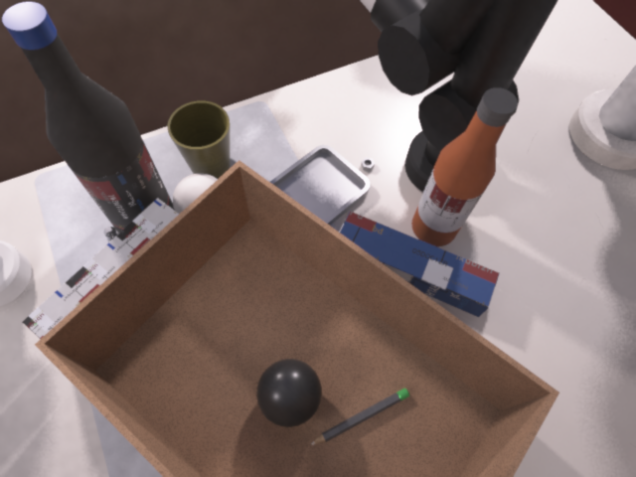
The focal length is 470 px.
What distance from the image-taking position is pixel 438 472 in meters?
0.485

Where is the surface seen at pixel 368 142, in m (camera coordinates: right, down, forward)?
(0.072, -0.137, 0.677)

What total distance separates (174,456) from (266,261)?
0.236 meters

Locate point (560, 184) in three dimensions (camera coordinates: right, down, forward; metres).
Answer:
(0.336, -0.075, 0.655)

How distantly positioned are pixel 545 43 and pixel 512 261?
16.36 inches

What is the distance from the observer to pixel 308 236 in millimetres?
520

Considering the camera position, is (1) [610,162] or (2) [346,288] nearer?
(2) [346,288]

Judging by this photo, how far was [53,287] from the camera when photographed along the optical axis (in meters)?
0.566

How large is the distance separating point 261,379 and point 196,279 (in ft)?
0.530

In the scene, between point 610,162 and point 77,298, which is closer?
point 77,298

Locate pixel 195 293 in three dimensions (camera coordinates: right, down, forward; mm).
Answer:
(-146, 66, 564)

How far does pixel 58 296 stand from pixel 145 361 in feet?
0.392

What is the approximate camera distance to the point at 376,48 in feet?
3.524

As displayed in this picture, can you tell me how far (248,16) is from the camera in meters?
0.853

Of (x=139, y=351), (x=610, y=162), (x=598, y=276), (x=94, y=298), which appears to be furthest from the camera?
(x=610, y=162)

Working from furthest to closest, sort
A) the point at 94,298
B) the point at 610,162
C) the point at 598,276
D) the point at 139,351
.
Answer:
the point at 610,162
the point at 598,276
the point at 139,351
the point at 94,298

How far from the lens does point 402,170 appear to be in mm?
657

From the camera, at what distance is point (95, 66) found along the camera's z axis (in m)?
0.799

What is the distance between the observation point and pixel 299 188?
25.00 inches

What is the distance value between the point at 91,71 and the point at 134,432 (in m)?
0.646

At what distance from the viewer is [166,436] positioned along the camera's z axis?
1.617ft

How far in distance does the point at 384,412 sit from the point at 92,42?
0.710 metres

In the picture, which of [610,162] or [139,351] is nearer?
[139,351]
